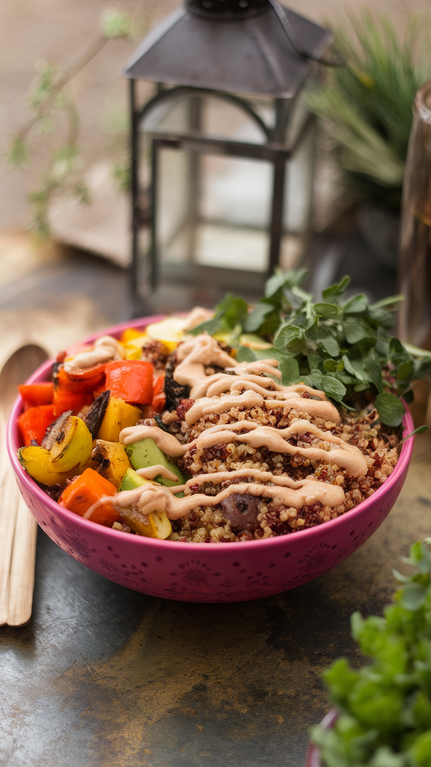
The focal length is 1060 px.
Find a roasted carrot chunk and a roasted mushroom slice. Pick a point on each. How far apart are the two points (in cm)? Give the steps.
Roasted carrot chunk: at (85, 491), depth ~ 47.4 cm
Roasted mushroom slice: at (96, 413), depth ~ 51.3 cm
Offset across the image ~ 3.4 cm
Depth offset = 51.3 - 47.4 = 3.9 cm
Distance = sqrt(offset across the image**2 + depth offset**2) = sqrt(3.4**2 + 3.9**2) = 5.2 cm
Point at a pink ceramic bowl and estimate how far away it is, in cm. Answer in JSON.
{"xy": [207, 559], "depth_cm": 45.6}
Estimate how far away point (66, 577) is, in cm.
53.8
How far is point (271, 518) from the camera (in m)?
0.47
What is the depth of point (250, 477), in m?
0.48
